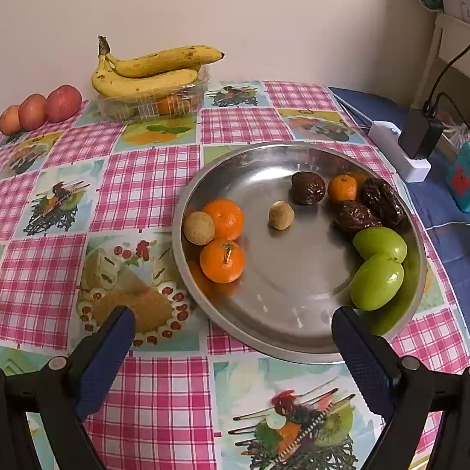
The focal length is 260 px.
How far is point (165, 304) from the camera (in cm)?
20.7
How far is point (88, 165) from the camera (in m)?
0.307
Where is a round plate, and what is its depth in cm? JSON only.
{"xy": [279, 308], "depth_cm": 20.7}
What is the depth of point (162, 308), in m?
0.205
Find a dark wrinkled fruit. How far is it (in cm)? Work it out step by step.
Location: (307, 191)
Edges: (291, 188), (325, 188)
Size in pixels = 325 - 291 = 34 px
Physical size ≈ 3.5 cm
Depth = focal length × physical size / size in pixels = 260 × 3.5 / 34 = 26.8 cm
